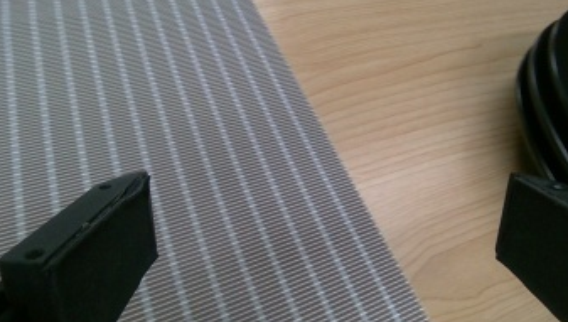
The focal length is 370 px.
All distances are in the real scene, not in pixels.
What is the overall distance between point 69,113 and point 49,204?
1.88 inches

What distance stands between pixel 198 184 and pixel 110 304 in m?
0.095

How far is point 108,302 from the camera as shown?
73 mm

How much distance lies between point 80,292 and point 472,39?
0.927 ft

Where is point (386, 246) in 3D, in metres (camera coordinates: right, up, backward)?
(0.047, -0.039, -0.164)

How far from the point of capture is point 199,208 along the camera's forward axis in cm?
16.0

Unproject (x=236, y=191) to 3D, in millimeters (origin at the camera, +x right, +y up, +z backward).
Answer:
(-21, -14, -167)

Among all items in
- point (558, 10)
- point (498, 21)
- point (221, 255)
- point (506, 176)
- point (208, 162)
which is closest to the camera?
point (221, 255)

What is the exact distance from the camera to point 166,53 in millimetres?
206

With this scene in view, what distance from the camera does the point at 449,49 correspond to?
9.80 inches

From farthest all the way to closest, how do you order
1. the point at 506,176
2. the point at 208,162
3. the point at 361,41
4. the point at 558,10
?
the point at 558,10
the point at 361,41
the point at 506,176
the point at 208,162

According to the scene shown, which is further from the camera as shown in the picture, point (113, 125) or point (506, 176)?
point (506, 176)

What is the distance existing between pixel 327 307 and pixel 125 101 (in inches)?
5.38

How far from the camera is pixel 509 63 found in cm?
25.2

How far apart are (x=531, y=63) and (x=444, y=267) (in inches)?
4.68

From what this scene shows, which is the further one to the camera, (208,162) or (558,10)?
(558,10)

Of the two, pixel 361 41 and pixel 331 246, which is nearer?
pixel 331 246

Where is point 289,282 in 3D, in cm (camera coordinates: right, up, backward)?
(0.2, -5.0, -14.9)

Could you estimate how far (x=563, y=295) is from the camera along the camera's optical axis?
72 mm

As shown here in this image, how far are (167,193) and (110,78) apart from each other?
0.245 ft

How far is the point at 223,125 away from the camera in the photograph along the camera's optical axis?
18.6 centimetres

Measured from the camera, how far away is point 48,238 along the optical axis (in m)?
0.063

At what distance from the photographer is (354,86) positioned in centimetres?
21.6
